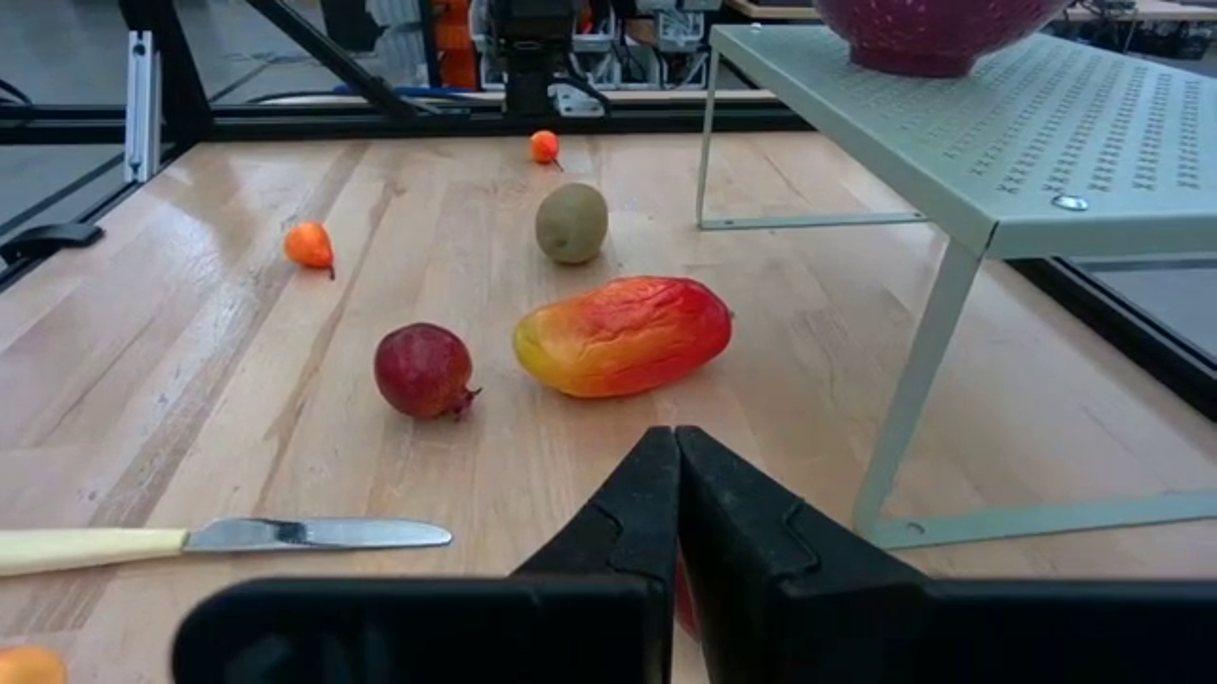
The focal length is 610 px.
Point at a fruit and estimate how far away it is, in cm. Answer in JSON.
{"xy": [622, 339], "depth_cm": 31.8}
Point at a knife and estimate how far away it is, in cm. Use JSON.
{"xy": [35, 550], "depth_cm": 24.6}
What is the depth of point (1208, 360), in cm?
35.2
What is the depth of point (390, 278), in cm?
44.2
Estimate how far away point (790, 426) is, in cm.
32.6
